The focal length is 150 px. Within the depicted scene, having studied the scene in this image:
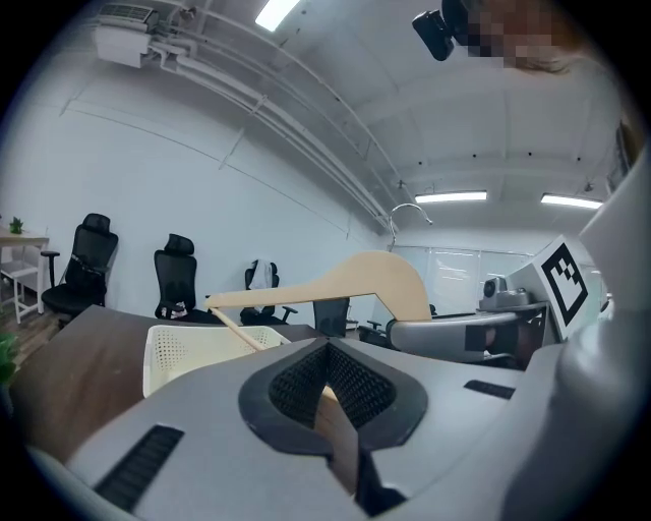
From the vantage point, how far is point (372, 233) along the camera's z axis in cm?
377.4

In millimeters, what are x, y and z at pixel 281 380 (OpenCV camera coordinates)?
(-24, 63, 70)

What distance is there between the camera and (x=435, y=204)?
3110 mm

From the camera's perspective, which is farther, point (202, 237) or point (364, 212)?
point (364, 212)

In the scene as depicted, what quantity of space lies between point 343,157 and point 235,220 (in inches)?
89.74

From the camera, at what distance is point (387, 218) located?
10.228ft

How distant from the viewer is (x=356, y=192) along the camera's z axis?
8.262 feet

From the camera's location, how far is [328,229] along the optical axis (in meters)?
2.700

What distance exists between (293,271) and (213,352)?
6.341 feet

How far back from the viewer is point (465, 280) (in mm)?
2459

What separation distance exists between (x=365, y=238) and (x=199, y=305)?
3.355 meters

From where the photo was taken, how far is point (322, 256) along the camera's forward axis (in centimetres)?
266.4

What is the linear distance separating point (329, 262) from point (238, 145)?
2.267m

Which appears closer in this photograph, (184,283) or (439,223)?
(184,283)

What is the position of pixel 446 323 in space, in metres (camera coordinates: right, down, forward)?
(0.093, 0.046, 0.097)

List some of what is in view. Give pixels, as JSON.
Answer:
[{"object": "hanger", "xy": [356, 281]}]

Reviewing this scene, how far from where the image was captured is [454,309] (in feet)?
8.141

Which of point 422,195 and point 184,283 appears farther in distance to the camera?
point 422,195
